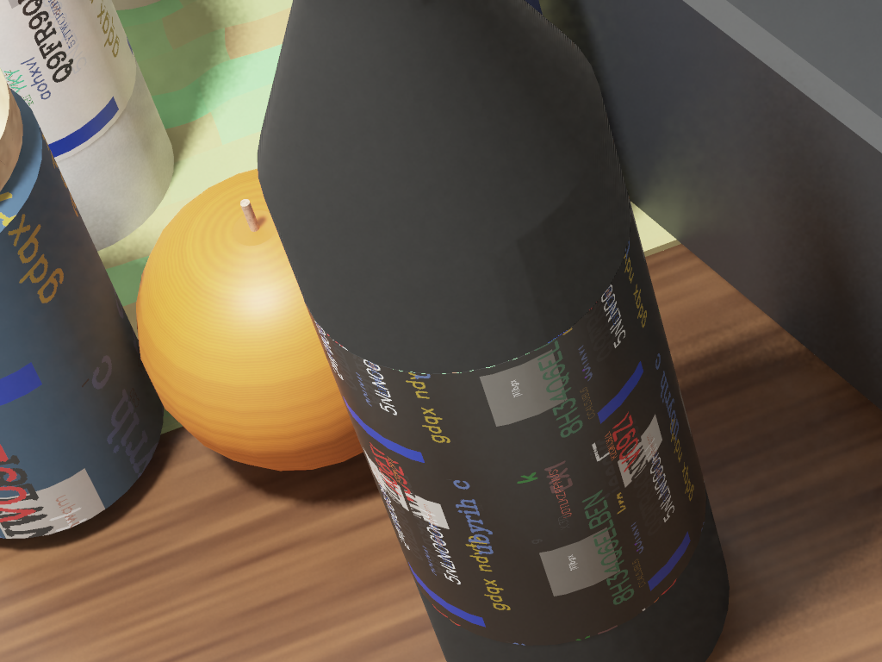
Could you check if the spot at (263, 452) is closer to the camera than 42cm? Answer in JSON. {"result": false}
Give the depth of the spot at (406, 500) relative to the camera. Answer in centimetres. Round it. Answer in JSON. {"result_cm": 80}
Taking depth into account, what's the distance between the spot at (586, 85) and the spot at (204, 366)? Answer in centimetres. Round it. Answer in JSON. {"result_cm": 18}
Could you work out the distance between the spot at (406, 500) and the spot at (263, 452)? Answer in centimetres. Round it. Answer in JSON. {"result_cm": 10}
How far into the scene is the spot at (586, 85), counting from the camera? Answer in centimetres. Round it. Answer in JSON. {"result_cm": 73}
